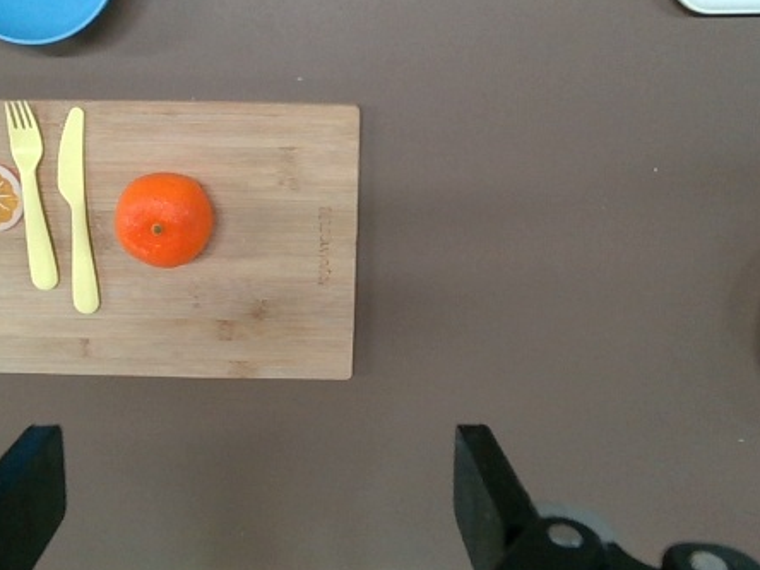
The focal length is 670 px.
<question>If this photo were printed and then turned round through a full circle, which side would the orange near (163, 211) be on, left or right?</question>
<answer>left</answer>
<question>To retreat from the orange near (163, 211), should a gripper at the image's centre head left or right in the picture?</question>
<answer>right</answer>
